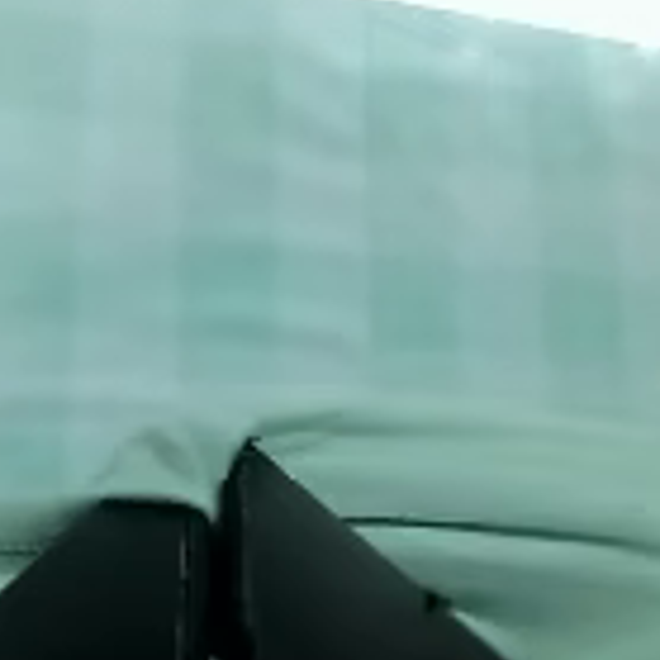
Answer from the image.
The distance from the camera to the point at 576,367 is 18.5 inches.
The straight-line distance between the point at 576,367 and the point at 325,334 is 4.2 inches.
The straight-line distance between the point at 358,102 and the point at 121,254 is 4.7 inches.
